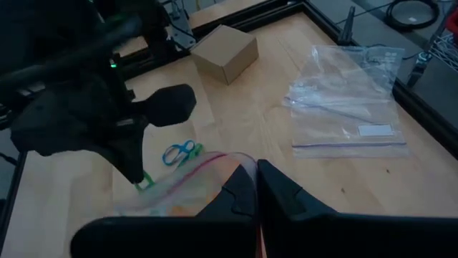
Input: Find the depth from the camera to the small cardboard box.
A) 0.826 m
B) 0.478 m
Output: B
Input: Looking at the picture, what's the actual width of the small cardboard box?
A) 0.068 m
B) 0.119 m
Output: B
